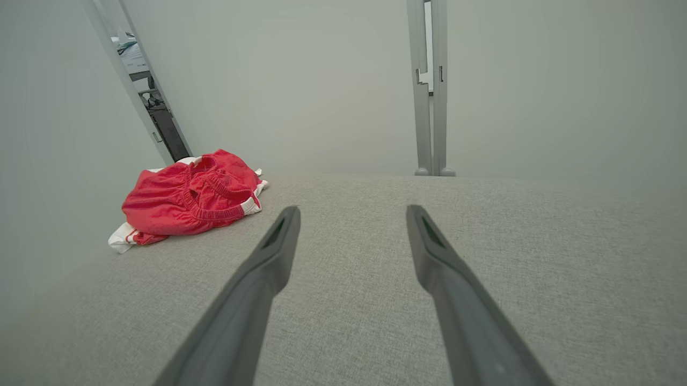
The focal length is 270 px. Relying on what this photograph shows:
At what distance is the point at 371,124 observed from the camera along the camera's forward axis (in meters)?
0.755

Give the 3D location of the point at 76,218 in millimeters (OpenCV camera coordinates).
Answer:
(-737, 71, 708)

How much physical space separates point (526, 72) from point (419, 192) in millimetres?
409

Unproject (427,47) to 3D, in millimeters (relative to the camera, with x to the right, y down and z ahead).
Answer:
(196, -337, 609)

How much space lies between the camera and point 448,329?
0.070m

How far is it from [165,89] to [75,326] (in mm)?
1004

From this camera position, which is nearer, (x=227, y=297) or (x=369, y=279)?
(x=227, y=297)

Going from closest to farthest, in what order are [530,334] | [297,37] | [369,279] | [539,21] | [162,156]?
[530,334], [369,279], [539,21], [297,37], [162,156]

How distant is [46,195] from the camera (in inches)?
25.65

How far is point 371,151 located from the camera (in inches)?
31.37

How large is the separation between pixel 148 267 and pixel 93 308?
72mm

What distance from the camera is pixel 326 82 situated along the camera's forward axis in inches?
29.44

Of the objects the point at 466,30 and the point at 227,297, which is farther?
the point at 466,30

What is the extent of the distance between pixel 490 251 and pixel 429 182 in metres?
0.173

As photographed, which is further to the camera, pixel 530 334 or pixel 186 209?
pixel 186 209

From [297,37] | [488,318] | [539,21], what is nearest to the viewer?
[488,318]

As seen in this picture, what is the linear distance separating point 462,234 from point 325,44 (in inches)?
24.58

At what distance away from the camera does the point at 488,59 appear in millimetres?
568

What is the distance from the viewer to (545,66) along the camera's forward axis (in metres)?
0.530

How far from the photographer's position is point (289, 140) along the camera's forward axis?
0.906m

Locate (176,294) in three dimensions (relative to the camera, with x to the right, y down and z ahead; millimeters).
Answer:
(-192, 117, 302)

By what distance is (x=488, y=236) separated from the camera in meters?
0.279

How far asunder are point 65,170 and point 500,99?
111.6 cm
